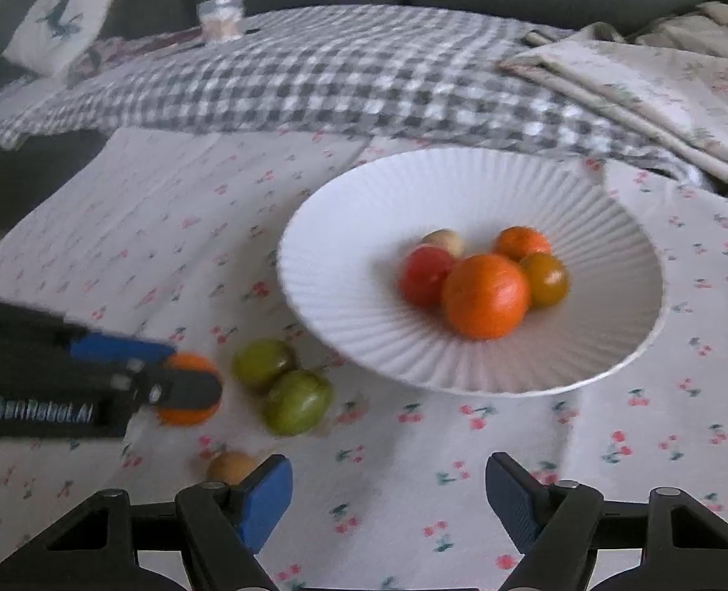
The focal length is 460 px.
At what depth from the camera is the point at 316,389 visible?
8.27 inches

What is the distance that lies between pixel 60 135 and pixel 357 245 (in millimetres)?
668

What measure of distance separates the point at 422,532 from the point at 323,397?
0.08 m

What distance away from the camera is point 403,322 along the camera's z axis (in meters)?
0.24

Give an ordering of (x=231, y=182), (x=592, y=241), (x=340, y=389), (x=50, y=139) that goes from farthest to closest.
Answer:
(x=50, y=139), (x=231, y=182), (x=592, y=241), (x=340, y=389)

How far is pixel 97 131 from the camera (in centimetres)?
58.9

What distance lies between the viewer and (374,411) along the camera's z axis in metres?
0.22

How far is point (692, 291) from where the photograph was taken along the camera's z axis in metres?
0.25

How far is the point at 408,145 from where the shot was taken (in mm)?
407

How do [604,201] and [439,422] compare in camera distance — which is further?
[604,201]

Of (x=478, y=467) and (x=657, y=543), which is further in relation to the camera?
(x=478, y=467)

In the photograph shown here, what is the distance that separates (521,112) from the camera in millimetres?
385

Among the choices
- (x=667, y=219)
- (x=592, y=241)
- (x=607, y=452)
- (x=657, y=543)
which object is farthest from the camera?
(x=667, y=219)

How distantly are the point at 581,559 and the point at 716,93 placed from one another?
548mm

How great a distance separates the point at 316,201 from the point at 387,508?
188mm

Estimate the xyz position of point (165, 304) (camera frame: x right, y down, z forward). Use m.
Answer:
(-0.133, 0.003, 0.293)

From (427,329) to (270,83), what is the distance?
1.247ft

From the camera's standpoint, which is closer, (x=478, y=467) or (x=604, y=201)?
(x=478, y=467)

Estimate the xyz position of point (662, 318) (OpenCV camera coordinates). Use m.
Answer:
(0.142, 0.007, 0.190)

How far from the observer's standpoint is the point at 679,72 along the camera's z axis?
0.41 metres

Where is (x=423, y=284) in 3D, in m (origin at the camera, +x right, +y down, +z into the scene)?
(0.031, -0.006, 0.243)

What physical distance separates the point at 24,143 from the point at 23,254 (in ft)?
1.68

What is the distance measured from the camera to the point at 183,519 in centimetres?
7.4
